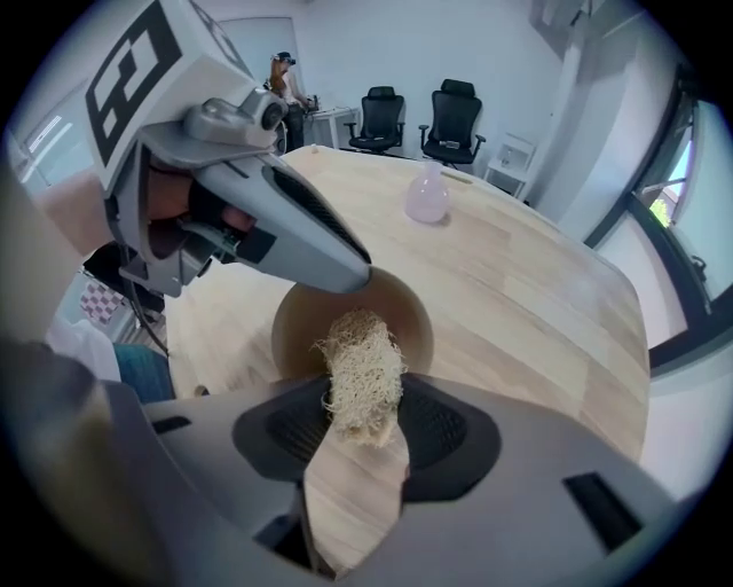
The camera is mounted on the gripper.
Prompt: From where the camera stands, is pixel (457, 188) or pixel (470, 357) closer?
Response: Should be pixel (470, 357).

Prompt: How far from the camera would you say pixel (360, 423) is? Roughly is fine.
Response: Depth: 8 cm.

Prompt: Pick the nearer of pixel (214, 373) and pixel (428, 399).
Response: Closer: pixel (428, 399)

